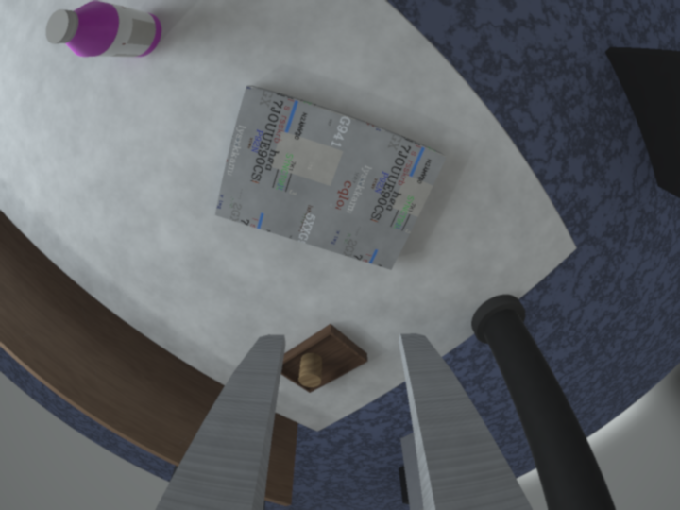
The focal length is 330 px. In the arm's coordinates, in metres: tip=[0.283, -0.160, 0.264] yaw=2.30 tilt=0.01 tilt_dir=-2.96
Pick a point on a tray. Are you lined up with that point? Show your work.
Tray: at (329, 353)
Going straight down, the gripper lands at: (339, 162)
Gap right in the picture ≈ -0.018 m
Gap up in the picture ≈ -0.304 m
Picture right, in the arm's axes = (cos(yaw), sin(yaw)) = (cos(2.30), sin(2.30)) = (-0.666, 0.746)
Picture up, in the arm's axes = (-sin(yaw), cos(yaw)) = (-0.746, -0.666)
Move = gap right × picture right + gap up × picture up = -0.018 × (-0.666, 0.746) + (-0.304) × (-0.746, -0.666) = (0.239, 0.189) m
New position = tip + move = (0.283, -0.160) + (0.239, 0.189) = (0.522, 0.029) m
Length of the move = √(0.239² + 0.189²) = 0.305 m
Lined up (within 0.02 m)? 0.305 ≥ 0.02, so no
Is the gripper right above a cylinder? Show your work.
Cylinder: at (311, 370)
Going straight down, the gripper lands at: (339, 162)
Gap right in the picture ≈ -0.045 m
Gap up in the picture ≈ -0.303 m
Picture right, in the arm's axes = (cos(yaw), sin(yaw)) = (cos(2.30), sin(2.30)) = (-0.666, 0.746)
Picture up, in the arm's axes = (-sin(yaw), cos(yaw)) = (-0.746, -0.666)
Move = gap right × picture right + gap up × picture up = -0.045 × (-0.666, 0.746) + (-0.303) × (-0.746, -0.666) = (0.256, 0.168) m
New position = tip + move = (0.283, -0.160) + (0.256, 0.168) = (0.539, 0.008) m
Length of the move = √(0.256² + 0.168²) = 0.306 m
Lined up (within 0.02 m)? 0.306 ≥ 0.02, so no
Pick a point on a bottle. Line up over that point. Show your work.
Bottle: at (105, 30)
Going straight down, the gripper lands at: (339, 162)
Gap right in the picture ≈ -0.203 m
Gap up in the picture ≈ 0.161 m
Picture right, in the arm's axes = (cos(yaw), sin(yaw)) = (cos(2.30), sin(2.30)) = (-0.666, 0.746)
Picture up, in the arm's axes = (-sin(yaw), cos(yaw)) = (-0.746, -0.666)
Move = gap right × picture right + gap up × picture up = -0.203 × (-0.666, 0.746) + 0.161 × (-0.746, -0.666) = (0.015, -0.259) m
New position = tip + move = (0.283, -0.160) + (0.015, -0.259) = (0.298, -0.419) m
Length of the move = √(0.015² + (-0.259)²) = 0.259 m
Lined up before moving (within 0.02 m)? 0.259 ≥ 0.02, so no
